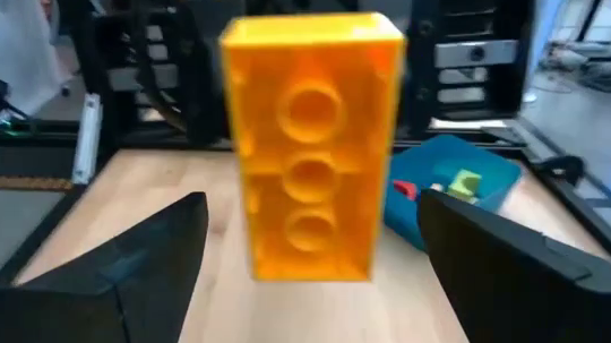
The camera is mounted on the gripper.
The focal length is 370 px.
- Planning a pinch grasp: is the yellow brick narrower than the 1.3 cm finger gap? Reply YES or NO.
- NO
- Work out how long the yellow brick is.
- roughly 6 cm
- Which is the closer of the two, the teal tray or the wooden worktop?
- the wooden worktop
